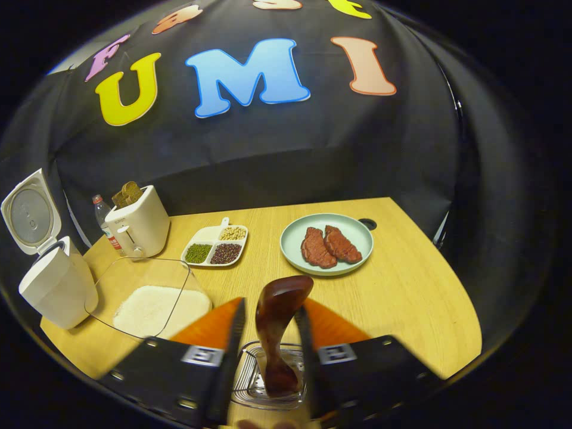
which of the spot at (410, 173) and the spot at (112, 287) does the camera see from farther away

The spot at (410, 173).

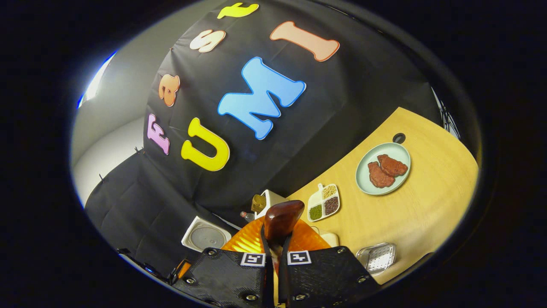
which of the spot at (289, 207) and the spot at (307, 182) does the camera see from farther away

The spot at (307, 182).

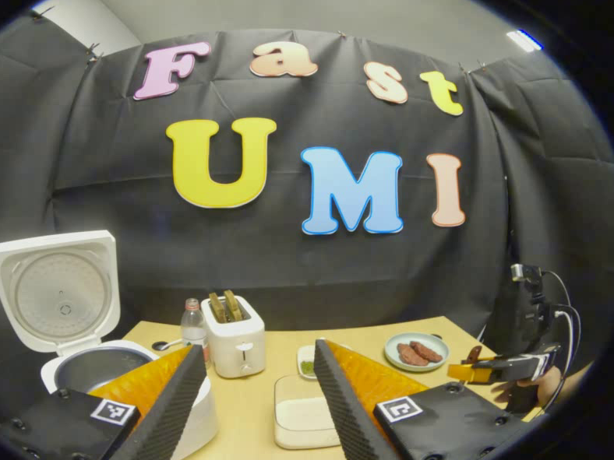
which of the spot at (82, 350) and the spot at (196, 242) does the camera see from farther away

The spot at (196, 242).

